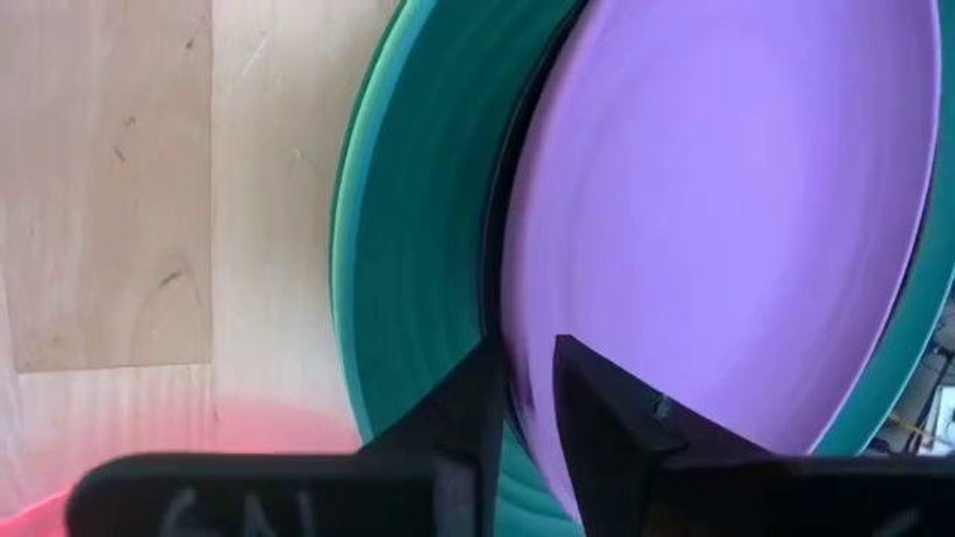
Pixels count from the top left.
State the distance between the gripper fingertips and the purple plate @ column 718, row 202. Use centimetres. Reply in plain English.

The separation between the fingertips and the purple plate @ column 718, row 202 measures 10.3cm.

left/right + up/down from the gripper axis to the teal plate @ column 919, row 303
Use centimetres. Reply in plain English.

In the gripper's own frame, pointing the fingers straight at the teal plate @ column 919, row 303 calls for a shift of 17.8cm to the right and 2.9cm down.

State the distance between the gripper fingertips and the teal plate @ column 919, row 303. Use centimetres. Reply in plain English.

The separation between the fingertips and the teal plate @ column 919, row 303 measures 20.2cm.

